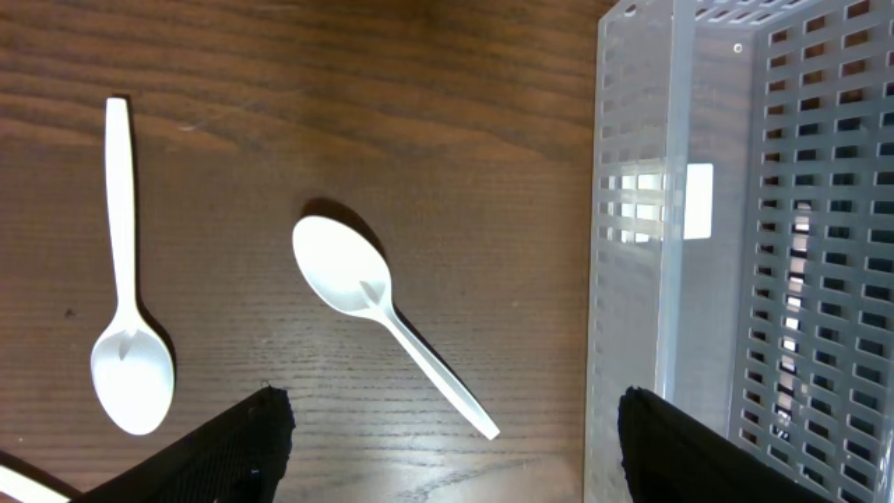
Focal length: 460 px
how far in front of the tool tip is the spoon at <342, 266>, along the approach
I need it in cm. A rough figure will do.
roughly 14 centimeters
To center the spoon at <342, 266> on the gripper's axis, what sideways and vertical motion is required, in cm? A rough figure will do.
6 centimeters to the left, then 4 centimeters down
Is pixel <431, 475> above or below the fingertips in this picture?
below
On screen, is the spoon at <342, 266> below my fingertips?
no
